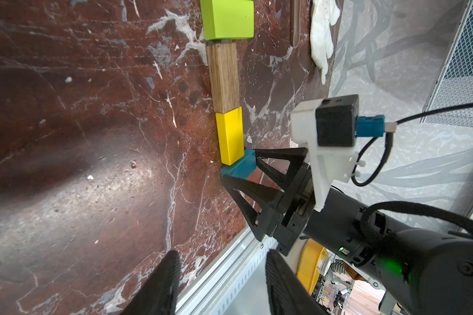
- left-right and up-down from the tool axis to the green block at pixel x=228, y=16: right 0.01 meters; up 0.12 meters
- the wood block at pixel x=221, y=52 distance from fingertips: 0.16 meters
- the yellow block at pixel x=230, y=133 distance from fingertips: 0.13 meters
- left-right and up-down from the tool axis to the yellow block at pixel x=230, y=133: right 0.01 meters; up 0.02 meters
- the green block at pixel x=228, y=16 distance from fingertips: 0.18 meters
